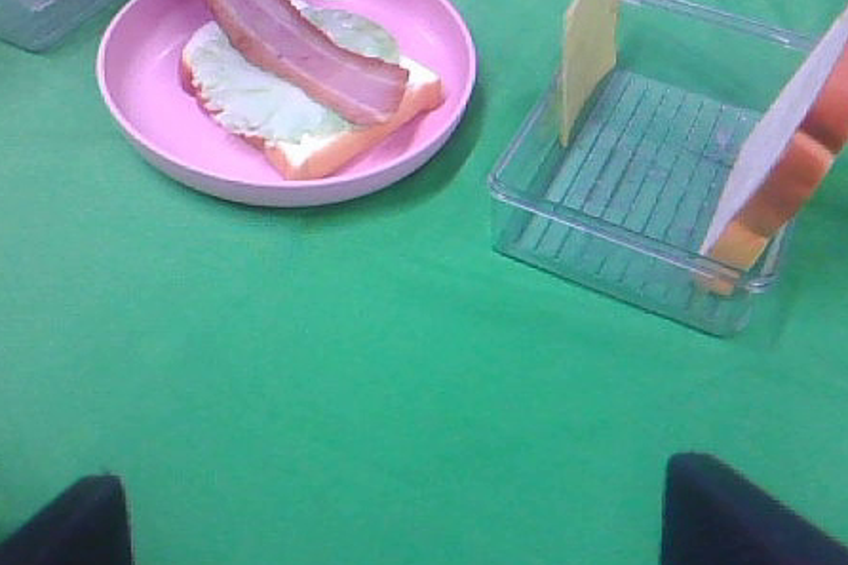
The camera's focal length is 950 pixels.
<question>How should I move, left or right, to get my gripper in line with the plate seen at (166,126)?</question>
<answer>left</answer>
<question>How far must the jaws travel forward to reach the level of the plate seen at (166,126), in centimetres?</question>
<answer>40.9 centimetres</answer>
